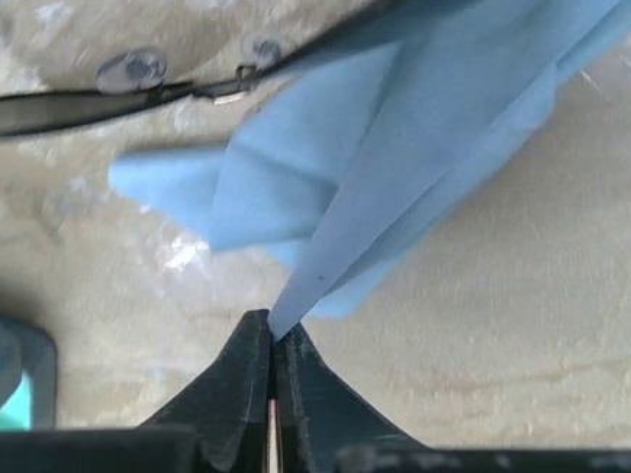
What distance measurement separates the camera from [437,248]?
158mm

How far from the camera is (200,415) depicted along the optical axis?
8.3 centimetres

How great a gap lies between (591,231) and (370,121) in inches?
2.22

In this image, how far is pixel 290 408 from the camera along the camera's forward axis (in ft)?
0.286

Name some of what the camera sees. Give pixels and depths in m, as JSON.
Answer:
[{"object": "blue cloth", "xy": [421, 110], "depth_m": 0.131}, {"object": "black sunglasses", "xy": [15, 113], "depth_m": 0.163}]

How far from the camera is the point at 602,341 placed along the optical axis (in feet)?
0.530

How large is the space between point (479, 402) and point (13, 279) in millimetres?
150

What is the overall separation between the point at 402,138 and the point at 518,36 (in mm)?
29

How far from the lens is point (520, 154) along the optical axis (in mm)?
141

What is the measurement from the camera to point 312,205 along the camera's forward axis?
0.155 m

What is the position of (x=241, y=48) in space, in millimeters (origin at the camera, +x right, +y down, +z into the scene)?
(-17, -42, 142)

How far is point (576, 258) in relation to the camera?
151 millimetres

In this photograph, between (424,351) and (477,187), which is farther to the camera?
(424,351)

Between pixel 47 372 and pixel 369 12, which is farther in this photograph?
pixel 47 372

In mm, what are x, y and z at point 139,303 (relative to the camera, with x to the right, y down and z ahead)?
(-54, 21, 191)

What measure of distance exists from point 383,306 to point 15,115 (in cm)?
11.1

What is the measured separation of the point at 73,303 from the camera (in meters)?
0.198

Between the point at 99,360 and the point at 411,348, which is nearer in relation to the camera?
the point at 411,348
